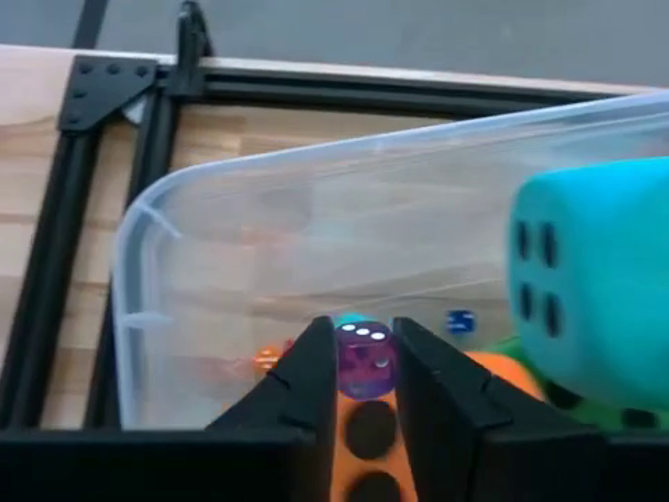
nearer the camera? the teal die at (643, 280) or the spot at (481, 52)
Answer in a sentence. Answer: Of the two, the teal die at (643, 280) and the spot at (481, 52), the one nearest the camera is the teal die at (643, 280).
distance the teal die at (643, 280) and the spot at (534, 289)
(in m) A rough figure will do. Answer in a sentence. Answer: The Euclidean distance from the teal die at (643, 280) to the spot at (534, 289) measures 0.04 meters.
Judging from the image, how far is the spot at (361, 421) from the spot at (538, 28), in m? A rough figure will do. Answer in a sentence. Answer: The estimated distance from the spot at (538, 28) to the spot at (361, 421) is 1.62 meters.
